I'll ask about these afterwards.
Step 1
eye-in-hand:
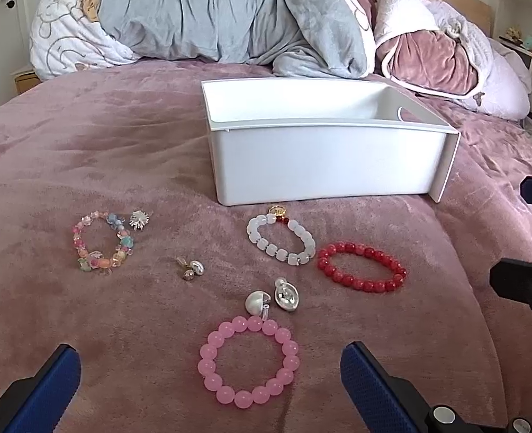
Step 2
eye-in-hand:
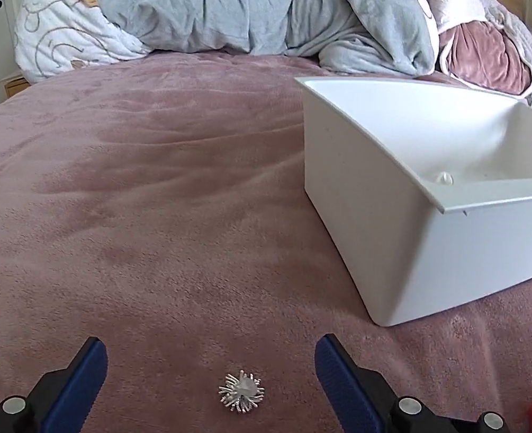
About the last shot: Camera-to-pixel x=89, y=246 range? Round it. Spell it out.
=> twenty centimetres
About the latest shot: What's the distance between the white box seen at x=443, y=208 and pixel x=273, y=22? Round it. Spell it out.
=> seventy-eight centimetres
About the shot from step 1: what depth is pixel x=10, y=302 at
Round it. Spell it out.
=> twenty-one centimetres
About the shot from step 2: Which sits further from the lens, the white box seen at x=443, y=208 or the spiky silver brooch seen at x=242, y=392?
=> the spiky silver brooch
